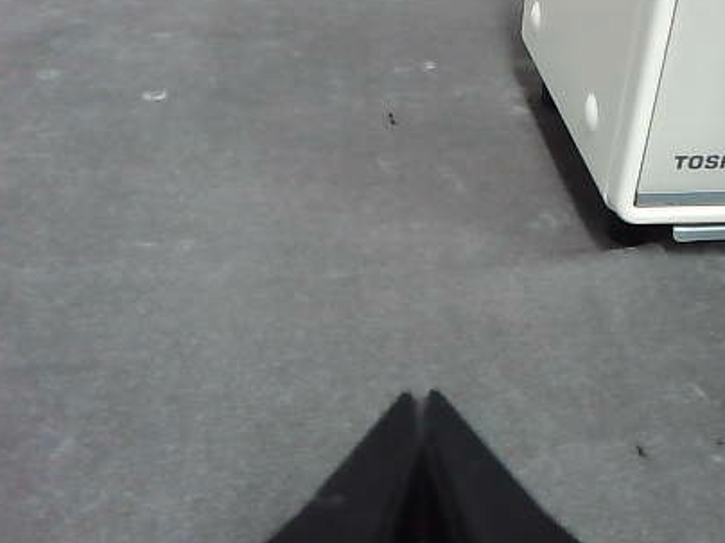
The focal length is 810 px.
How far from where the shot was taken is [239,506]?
260mm

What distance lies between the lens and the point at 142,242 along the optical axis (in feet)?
1.229

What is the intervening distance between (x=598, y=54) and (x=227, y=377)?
20.5cm

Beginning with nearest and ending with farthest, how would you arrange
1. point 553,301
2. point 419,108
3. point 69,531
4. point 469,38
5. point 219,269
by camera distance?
point 69,531, point 553,301, point 219,269, point 419,108, point 469,38

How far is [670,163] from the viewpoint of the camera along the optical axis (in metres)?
0.324

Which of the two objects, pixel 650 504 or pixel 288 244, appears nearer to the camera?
pixel 650 504

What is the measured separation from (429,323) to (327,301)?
0.044 metres

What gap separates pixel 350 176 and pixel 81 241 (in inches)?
5.20

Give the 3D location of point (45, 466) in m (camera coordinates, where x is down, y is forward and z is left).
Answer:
(0.062, 0.275, 0.100)

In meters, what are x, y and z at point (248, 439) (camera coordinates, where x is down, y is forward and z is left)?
(0.056, 0.280, 0.038)

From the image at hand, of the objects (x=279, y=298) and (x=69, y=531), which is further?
(x=279, y=298)

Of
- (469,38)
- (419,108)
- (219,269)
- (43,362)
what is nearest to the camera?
(43,362)

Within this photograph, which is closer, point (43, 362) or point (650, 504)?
point (650, 504)

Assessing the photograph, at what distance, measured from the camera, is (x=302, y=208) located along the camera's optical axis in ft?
1.299

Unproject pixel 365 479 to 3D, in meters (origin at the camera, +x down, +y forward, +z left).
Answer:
(0.024, 0.095, 0.000)

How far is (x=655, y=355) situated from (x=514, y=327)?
0.055m

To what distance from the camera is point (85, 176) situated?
1.382 ft

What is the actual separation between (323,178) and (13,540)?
22.5 centimetres

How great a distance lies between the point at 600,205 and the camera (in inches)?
15.58

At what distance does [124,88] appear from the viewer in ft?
1.664

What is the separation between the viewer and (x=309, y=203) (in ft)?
1.314

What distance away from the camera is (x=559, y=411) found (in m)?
0.288

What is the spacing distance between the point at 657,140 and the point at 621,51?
39 mm
